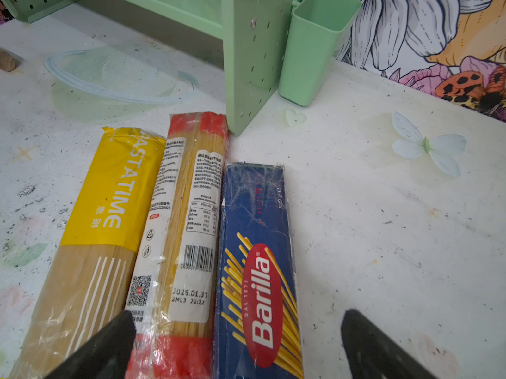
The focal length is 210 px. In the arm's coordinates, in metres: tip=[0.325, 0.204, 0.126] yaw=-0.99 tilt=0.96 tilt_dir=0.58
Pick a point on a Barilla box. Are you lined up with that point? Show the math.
Barilla box: at (257, 338)
Going straight down, the gripper lands at: (235, 321)
Offset right in the picture ~ 0.017 m
Offset up in the picture ~ -0.011 m
Picture right, in the arm's axes = (cos(yaw), sin(yaw)) = (cos(-0.99), sin(-0.99)) = (0.549, -0.836)
Picture up, in the arm's axes = (-sin(yaw), cos(yaw)) = (0.836, 0.549)
Move = offset right * picture right + offset up * picture up = 0.017 * (0.549, -0.836) + (-0.011) * (0.836, 0.549) = (0.000, -0.020) m
Target = tip + move = (0.325, 0.204) + (0.000, -0.020) = (0.325, 0.184) m
Length of the move = sqrt(0.000**2 + (-0.020)**2) = 0.02000 m
Lined up (within 0.02 m)? 0.02000 >= 0.02, so no
